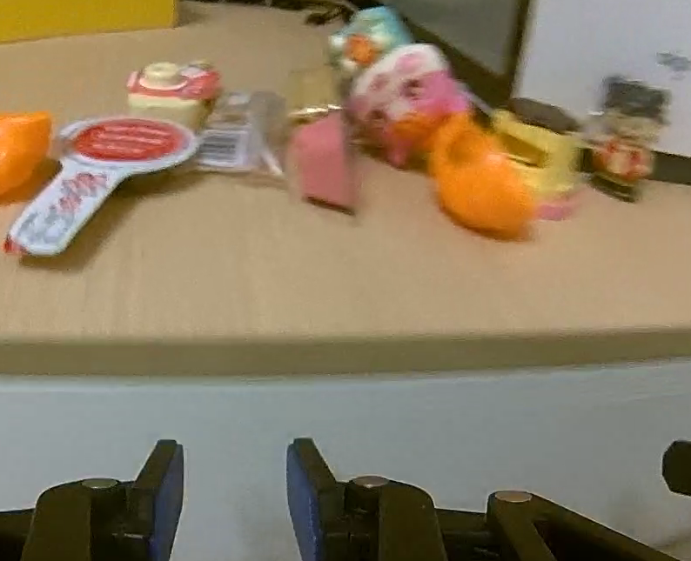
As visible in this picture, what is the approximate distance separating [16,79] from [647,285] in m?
0.359

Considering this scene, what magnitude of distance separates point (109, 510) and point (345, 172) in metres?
0.203

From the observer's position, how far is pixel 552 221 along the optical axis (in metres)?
0.281

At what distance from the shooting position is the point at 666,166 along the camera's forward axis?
0.378m

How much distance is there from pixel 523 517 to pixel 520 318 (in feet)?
0.440

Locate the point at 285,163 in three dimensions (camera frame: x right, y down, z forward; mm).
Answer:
(-26, -51, 279)

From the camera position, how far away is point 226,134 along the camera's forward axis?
0.955ft

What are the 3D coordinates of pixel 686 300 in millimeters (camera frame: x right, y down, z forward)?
(145, 7, 246)

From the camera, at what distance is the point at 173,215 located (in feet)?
0.765

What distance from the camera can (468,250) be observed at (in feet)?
0.806

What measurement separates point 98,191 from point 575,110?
26.9cm

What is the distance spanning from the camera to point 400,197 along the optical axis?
274mm

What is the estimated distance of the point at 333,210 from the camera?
0.254 metres

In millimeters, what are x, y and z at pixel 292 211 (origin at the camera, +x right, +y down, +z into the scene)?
(-20, -27, 249)

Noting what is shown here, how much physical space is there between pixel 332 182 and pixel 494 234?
0.231 feet

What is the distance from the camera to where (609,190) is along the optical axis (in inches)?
13.13

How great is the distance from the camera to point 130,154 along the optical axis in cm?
24.3
